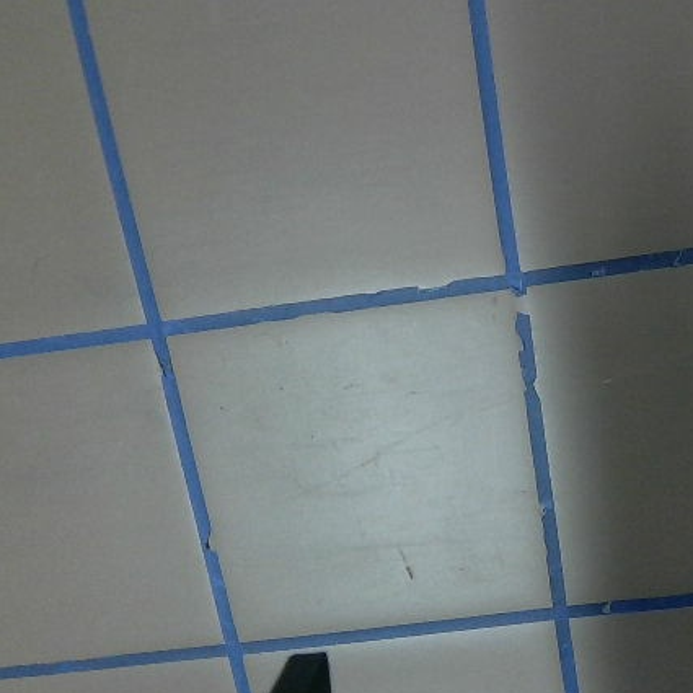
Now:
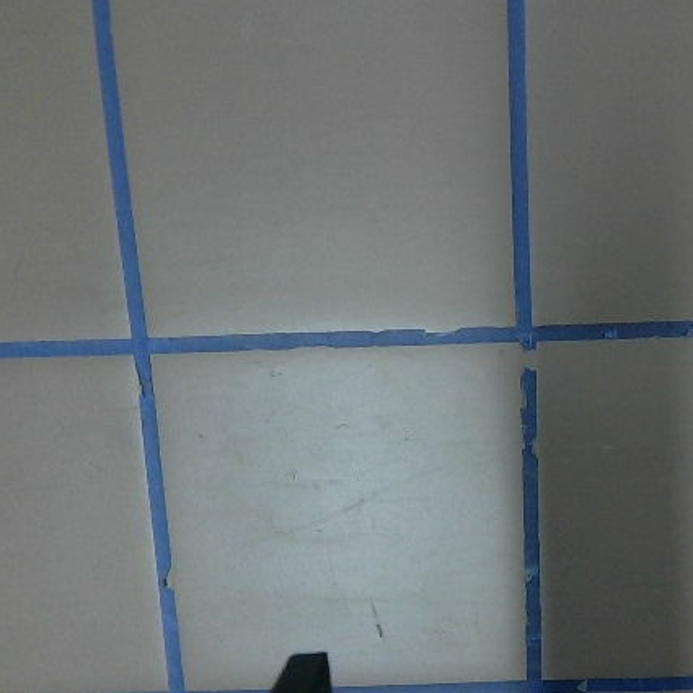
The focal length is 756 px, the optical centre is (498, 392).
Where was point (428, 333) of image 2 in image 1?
[421, 289]
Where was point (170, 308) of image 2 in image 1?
[178, 292]
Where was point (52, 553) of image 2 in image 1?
[104, 528]
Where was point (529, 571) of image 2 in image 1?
[543, 506]
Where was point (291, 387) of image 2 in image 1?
[299, 354]
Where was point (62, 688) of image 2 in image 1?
[130, 649]
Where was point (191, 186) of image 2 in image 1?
[182, 172]
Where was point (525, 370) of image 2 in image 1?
[519, 316]
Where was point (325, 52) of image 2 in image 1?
[290, 25]
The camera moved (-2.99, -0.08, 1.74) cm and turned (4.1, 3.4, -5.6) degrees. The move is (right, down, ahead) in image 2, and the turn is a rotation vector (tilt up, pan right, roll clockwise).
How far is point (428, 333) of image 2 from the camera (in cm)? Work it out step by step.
Same point in image 1: (421, 289)
Lens distortion: small
Without the rotation = (421, 289) rotated by (-4.1, -3.4, 5.6) degrees = (384, 334)
Disparity in x = 384 − 428 = -44 px
Pixels from centre = 384 − 498 = -114 px
Depth = (focal length × move right − pixels from centre × move ahead) / disparity = (756 × (-2.99) − (-114) × 1.74) / (-44) = (-2260.44 − (-198.36)) / (-44) = -2062.08 / (-44) = 46.9 cm
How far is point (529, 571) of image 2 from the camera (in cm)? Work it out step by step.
Same point in image 1: (543, 506)
Lens distortion: small
Without the rotation = (543, 506) rotated by (-4.1, -3.4, 5.6) degrees = (484, 563)
Disparity in x = 484 − 529 = -45 px
Pixels from centre = 484 − 498 = -14 px
Depth = (focal length × move right − pixels from centre × move ahead) / disparity = (756 × (-2.99) − (-14) × 1.74) / (-45) = (-2260.44 − (-24.36)) / (-45) = -2236.08 / (-45) = 49.7 cm
